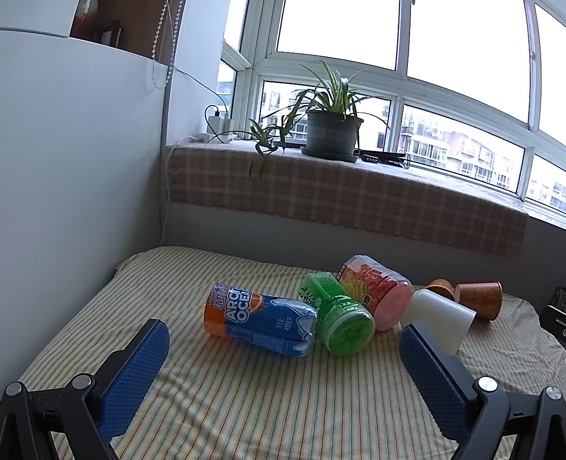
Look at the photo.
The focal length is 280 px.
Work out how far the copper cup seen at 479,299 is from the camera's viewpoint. About 37.9 cm from the camera.
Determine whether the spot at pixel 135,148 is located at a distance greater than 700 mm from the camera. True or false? False
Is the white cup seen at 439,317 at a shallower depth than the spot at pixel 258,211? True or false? True
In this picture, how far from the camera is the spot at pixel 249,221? Close to 61.8 cm.
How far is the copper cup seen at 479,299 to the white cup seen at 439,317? 15.1 cm or so.
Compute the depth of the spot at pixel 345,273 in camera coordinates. 39.7 cm or so.
